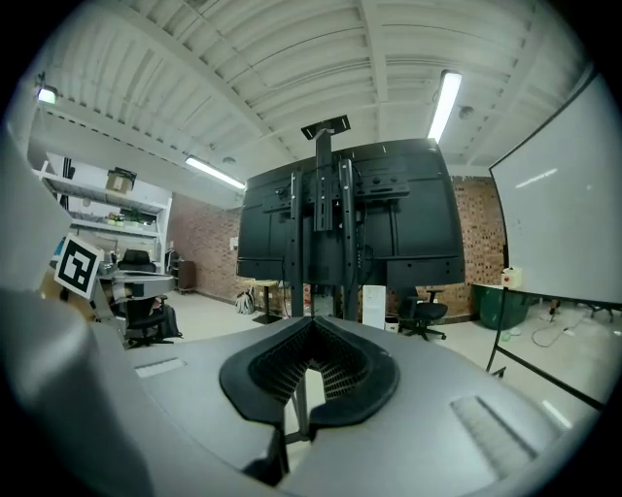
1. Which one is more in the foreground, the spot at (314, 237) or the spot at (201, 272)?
The nearer one is the spot at (314, 237).
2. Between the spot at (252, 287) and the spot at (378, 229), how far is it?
Best guess: 316 cm.
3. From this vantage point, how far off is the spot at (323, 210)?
Close to 57 cm.
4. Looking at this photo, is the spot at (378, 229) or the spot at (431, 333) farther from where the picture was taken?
Looks like the spot at (431, 333).
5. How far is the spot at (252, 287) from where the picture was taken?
309 cm from the camera.
